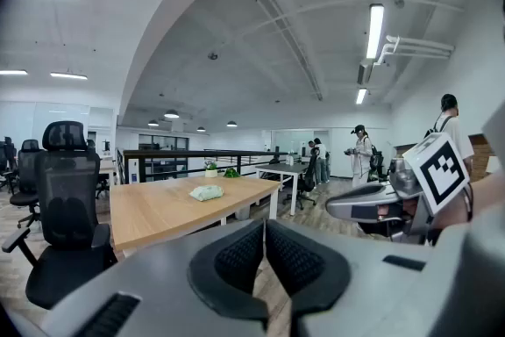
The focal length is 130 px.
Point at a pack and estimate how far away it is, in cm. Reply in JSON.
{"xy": [207, 191], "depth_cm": 71.4}
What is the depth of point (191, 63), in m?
3.06
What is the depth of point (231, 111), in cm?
611.0
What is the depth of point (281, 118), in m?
5.80
